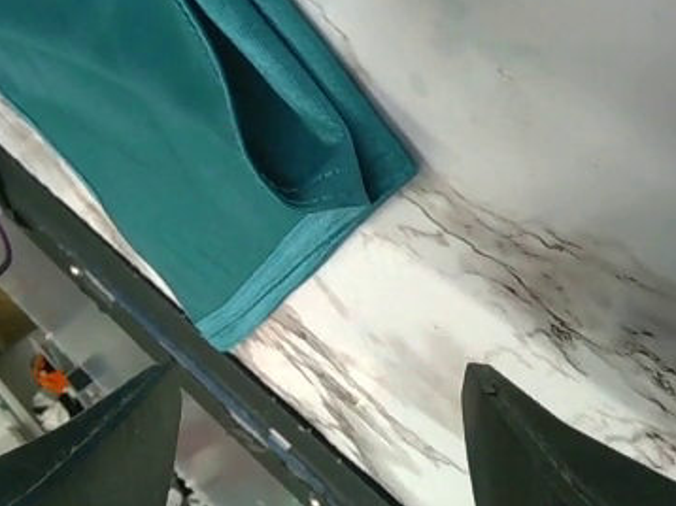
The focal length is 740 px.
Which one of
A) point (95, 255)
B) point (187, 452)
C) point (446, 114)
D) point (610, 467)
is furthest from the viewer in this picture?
point (187, 452)

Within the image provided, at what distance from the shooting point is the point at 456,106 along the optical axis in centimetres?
14.0

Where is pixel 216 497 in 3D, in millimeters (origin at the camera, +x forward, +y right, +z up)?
(784, -130, -262)

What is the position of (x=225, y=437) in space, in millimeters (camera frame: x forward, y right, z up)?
(518, -79, -130)

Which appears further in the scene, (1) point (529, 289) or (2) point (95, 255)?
(2) point (95, 255)

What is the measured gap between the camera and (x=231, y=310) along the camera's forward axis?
311 mm

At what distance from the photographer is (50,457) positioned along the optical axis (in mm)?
95

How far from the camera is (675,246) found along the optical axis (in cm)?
12.1

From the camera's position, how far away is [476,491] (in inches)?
5.02

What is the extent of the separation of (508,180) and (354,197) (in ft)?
0.106

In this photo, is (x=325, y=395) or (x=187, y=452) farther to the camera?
(x=187, y=452)

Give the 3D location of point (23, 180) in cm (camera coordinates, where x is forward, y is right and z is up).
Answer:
(49.6, -20.9, 4.8)

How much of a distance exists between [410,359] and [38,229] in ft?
1.338

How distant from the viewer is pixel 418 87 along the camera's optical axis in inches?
5.69

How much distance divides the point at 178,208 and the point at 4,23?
98 millimetres

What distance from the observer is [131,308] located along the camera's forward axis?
19.33 inches

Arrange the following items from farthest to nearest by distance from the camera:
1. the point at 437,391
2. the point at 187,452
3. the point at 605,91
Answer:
the point at 187,452
the point at 437,391
the point at 605,91

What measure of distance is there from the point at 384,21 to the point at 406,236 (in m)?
0.058

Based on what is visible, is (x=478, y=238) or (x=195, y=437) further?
(x=195, y=437)

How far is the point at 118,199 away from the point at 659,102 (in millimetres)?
269

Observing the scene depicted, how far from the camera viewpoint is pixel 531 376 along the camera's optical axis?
18.0 centimetres

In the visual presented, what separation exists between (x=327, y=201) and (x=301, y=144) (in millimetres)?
14

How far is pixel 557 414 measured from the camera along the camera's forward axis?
18.1 centimetres
